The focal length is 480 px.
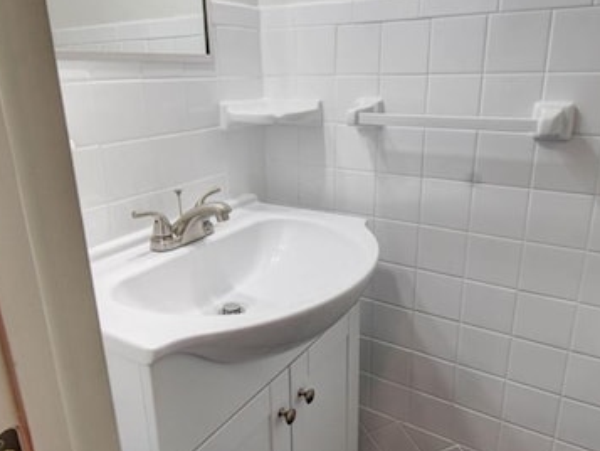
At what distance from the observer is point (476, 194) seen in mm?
1079

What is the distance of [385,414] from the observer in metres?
1.37

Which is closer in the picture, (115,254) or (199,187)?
(115,254)

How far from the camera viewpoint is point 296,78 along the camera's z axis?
1249 millimetres

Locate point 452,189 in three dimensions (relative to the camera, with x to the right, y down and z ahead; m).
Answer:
(0.35, -0.08, 1.10)

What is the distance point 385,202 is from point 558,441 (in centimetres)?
69

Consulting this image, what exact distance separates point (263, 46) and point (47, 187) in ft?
3.41

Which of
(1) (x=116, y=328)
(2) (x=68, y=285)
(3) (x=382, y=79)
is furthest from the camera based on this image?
(3) (x=382, y=79)

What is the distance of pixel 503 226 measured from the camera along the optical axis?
106cm

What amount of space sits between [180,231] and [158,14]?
49 centimetres

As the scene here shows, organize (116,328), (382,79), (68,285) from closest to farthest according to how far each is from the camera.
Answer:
(68,285), (116,328), (382,79)

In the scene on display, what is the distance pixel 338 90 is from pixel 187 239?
52 cm

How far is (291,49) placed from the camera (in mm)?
1239

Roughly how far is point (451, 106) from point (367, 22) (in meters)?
0.28

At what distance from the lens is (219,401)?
807mm

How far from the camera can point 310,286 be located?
43.9 inches

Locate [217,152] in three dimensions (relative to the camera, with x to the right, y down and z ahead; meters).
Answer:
(-0.21, -0.19, 1.24)

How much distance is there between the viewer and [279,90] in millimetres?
1291

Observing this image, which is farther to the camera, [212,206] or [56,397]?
[212,206]

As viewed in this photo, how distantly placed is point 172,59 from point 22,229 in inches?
32.5

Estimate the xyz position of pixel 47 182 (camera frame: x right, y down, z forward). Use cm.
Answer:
(-19, -3, 36)

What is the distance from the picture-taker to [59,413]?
398 mm

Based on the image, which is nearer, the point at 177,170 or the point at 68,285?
the point at 68,285
